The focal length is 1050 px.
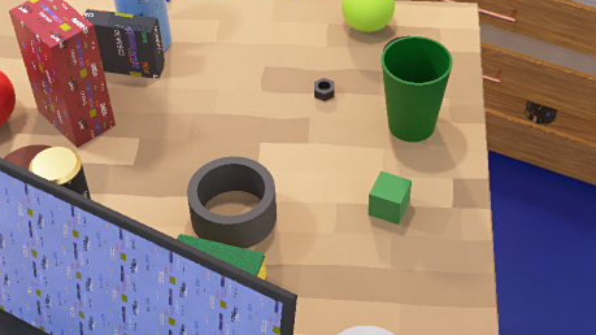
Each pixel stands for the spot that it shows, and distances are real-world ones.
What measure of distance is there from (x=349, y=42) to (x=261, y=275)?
40.7cm

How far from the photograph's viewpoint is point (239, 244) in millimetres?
1172

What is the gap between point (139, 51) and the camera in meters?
1.33

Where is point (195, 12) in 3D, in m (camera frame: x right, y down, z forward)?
(-0.141, -0.214, 1.450)

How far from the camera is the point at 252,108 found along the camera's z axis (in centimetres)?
132.5

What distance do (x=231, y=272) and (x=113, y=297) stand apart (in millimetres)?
163

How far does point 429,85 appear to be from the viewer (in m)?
1.19

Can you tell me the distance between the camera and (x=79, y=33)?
1.18 metres

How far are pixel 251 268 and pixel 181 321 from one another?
0.17 m

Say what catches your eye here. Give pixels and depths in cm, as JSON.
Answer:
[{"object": "box", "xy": [127, 43], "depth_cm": 132.5}]

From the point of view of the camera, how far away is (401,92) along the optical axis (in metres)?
1.21

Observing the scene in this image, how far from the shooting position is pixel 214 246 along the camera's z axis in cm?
113.4

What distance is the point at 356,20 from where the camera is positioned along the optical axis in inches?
54.28

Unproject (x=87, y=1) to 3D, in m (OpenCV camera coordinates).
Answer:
(-0.293, -0.231, 1.469)
